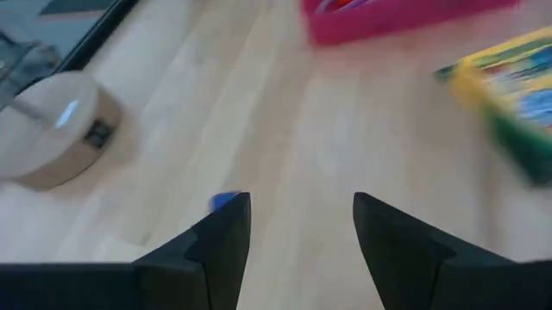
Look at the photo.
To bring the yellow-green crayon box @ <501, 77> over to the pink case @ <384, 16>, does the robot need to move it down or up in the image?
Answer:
up
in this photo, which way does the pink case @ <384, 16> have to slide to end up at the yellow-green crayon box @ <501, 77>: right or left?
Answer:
right
